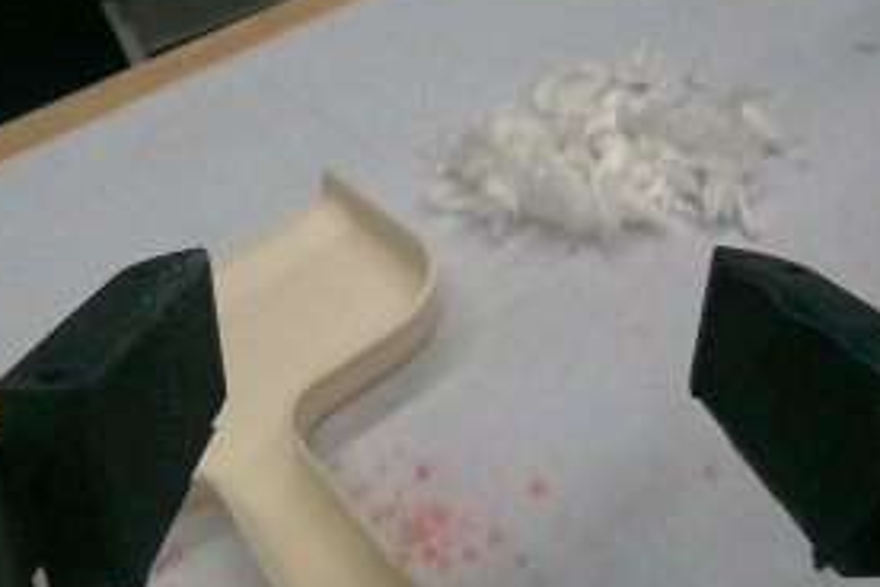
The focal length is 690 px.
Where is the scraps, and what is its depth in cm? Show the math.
Position in the image: (610, 151)
Endpoints: (439, 153), (783, 138)
Size in pixels = √((783 - 439)² + (153 - 138)²) = 344 px
Physical size ≈ 13.8 cm
Depth = focal length × physical size / size in pixels = 690 × 13.8 / 344 = 27.7 cm
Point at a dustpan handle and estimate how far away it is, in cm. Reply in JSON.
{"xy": [317, 556], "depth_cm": 18.0}
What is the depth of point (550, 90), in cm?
32.1
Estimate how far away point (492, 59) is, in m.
0.354
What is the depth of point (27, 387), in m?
0.069
